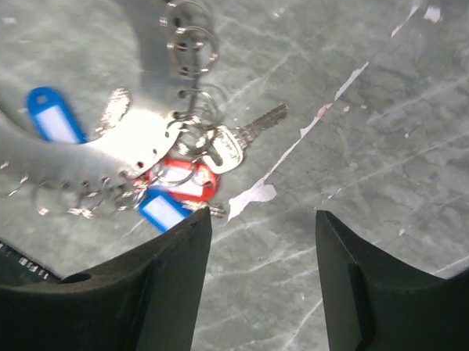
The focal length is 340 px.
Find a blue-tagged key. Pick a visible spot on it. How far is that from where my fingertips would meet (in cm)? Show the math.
Where the fingertips would meet: at (263, 217), depth ≈ 14.9 cm
Blue-tagged key: at (52, 119), depth ≈ 18.0 cm
Forward = object depth − fingertip depth = 18.0 − 14.9 = 3.1 cm
Right of the fingertips ≈ -11.4 cm
Down from the fingertips ≈ -4.8 cm
Distance = √(forward² + right² + down²) = √(3.1² + (-11.4)² + (-4.8)²) = 12.8 cm
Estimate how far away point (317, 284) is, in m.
0.215
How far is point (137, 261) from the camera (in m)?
0.088
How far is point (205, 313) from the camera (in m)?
0.223
